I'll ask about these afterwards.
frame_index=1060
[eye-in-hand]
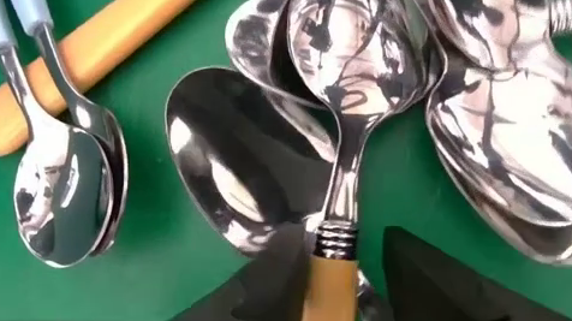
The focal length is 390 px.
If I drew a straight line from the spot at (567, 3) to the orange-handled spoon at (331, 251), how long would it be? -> 9 cm
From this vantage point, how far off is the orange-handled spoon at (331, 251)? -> 9 cm
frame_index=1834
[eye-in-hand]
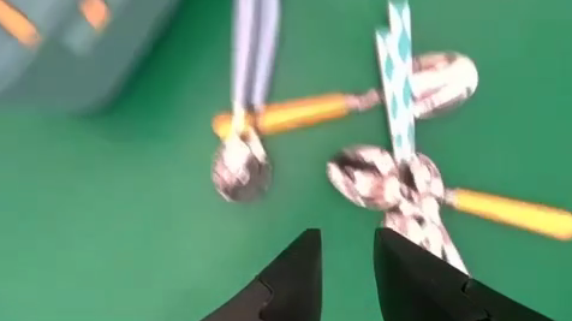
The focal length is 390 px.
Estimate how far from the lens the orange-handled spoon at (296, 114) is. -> 29 cm
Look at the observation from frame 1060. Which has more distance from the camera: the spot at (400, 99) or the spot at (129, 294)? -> the spot at (129, 294)
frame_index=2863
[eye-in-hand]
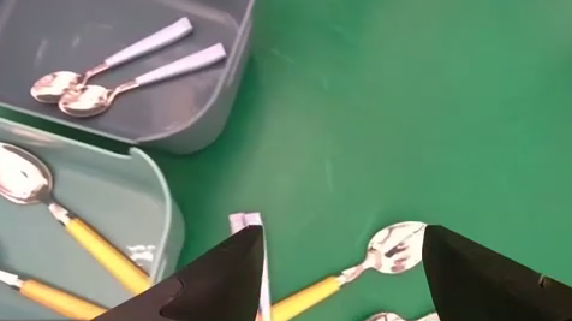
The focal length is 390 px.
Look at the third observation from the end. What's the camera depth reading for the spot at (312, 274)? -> 9 cm
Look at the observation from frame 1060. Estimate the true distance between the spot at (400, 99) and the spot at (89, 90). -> 10 cm
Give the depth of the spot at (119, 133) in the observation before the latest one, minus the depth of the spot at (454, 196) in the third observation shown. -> -6 cm
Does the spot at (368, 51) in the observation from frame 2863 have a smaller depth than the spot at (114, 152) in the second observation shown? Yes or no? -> no
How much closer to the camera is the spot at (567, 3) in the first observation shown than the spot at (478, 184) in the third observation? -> 26 cm
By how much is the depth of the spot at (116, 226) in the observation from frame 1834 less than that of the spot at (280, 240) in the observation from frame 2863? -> 6 cm
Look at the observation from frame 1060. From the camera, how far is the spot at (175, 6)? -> 12 cm
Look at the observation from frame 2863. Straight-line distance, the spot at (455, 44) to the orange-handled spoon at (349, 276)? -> 26 cm
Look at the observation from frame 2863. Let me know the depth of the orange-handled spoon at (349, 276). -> 34 cm
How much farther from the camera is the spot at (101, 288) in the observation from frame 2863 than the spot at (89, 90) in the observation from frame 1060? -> 21 cm
